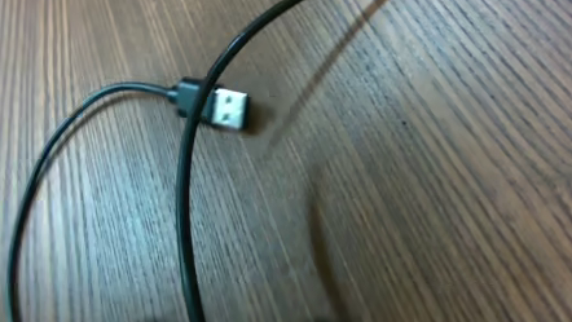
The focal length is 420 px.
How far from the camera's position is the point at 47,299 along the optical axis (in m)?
0.150

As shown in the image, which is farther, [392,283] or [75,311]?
[75,311]

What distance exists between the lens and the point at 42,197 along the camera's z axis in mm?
172

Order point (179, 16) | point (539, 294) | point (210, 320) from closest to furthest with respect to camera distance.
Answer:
point (539, 294) < point (210, 320) < point (179, 16)

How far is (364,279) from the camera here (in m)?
0.114

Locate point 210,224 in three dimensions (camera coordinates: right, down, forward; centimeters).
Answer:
(-2.5, 2.1, 13.7)

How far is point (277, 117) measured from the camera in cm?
14.4

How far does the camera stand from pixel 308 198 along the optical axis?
129 mm

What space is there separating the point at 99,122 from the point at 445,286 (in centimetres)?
14.7

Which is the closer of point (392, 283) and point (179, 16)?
point (392, 283)

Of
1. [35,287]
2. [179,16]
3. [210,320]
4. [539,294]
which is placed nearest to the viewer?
[539,294]

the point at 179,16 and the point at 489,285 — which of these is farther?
the point at 179,16

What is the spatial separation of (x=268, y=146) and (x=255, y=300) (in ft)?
0.163

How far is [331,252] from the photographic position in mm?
120

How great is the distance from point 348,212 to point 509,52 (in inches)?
2.48

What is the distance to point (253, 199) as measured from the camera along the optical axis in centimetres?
13.5

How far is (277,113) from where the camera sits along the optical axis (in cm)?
14.5

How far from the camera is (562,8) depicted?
125 mm

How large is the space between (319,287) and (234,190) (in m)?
0.043

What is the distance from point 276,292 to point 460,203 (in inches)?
2.19

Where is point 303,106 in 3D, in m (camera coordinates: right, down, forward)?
(0.005, -0.018, 0.142)

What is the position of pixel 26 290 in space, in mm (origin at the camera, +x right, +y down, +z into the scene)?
(-104, 52, 155)

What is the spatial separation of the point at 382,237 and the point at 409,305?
1.9cm
